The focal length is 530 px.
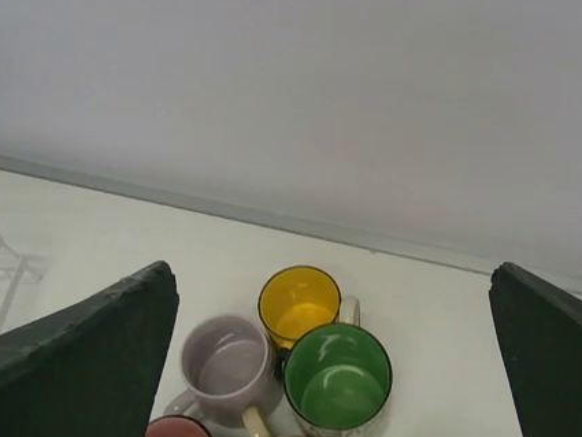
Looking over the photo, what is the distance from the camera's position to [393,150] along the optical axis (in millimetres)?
579

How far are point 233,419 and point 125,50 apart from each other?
417 mm

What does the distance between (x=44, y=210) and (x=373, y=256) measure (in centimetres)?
49.0

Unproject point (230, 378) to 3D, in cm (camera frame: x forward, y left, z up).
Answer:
(61.5, 6.7, -18.2)

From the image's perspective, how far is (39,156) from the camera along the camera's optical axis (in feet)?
2.847

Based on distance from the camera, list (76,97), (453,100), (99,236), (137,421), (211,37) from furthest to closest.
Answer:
(99,236) > (76,97) > (211,37) > (453,100) > (137,421)

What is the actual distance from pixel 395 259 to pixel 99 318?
60.2 cm

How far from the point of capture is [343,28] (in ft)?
1.568

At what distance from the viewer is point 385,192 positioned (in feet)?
2.104

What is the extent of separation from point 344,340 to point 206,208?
13.27 inches

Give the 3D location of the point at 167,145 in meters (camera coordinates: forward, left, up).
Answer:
(0.724, 0.162, 0.097)

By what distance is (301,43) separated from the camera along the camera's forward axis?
50.9 cm

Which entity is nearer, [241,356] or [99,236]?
[241,356]

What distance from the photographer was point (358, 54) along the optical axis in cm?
49.5

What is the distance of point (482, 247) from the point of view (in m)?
0.658

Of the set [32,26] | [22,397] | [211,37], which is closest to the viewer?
[22,397]

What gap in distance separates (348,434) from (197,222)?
38.9 centimetres

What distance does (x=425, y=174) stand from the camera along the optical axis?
59.3cm

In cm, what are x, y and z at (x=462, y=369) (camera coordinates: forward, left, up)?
(58.4, -19.2, -16.9)

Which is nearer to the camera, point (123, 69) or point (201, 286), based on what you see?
point (123, 69)

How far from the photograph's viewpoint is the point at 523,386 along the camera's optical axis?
12.0 cm

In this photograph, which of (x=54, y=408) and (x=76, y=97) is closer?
(x=54, y=408)

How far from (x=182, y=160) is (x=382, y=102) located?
0.318 m
